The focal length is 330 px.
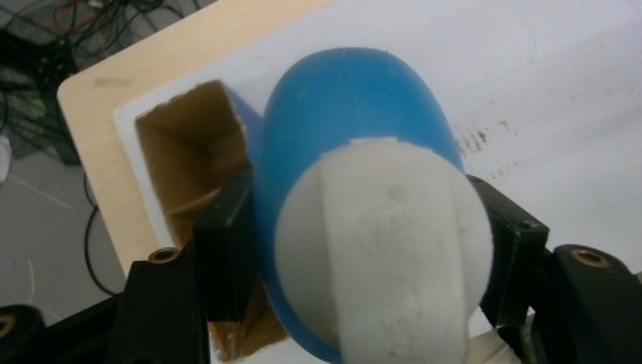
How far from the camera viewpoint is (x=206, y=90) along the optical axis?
0.318m

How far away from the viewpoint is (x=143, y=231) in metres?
0.490

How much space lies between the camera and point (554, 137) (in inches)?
16.74

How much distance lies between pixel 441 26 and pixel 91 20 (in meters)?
1.341

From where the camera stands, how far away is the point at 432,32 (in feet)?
1.473

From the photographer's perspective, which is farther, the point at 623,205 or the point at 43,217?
the point at 43,217

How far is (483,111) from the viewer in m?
0.437

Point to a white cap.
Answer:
(383,251)

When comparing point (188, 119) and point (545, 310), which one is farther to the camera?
point (188, 119)

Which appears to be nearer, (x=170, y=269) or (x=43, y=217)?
(x=170, y=269)

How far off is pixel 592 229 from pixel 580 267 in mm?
460

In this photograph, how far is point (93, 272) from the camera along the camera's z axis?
114.2cm

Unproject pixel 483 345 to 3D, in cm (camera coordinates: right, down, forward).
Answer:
(27.8, 27.7, 55.2)

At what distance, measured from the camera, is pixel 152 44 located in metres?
0.509

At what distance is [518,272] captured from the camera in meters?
0.075

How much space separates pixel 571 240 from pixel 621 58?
244 mm

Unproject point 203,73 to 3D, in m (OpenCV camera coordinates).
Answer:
(-0.172, -0.160, 0.486)

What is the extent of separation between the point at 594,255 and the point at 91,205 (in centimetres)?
138.7
